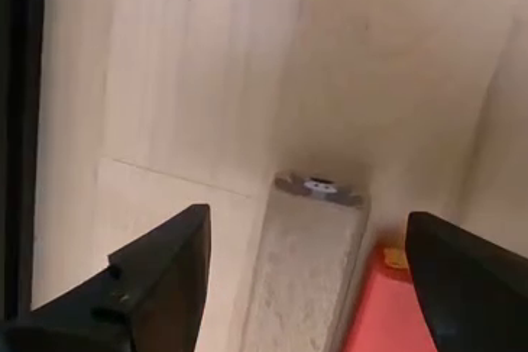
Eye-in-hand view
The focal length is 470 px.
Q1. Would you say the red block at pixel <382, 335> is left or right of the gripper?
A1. Right

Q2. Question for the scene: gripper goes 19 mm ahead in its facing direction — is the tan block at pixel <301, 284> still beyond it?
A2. No

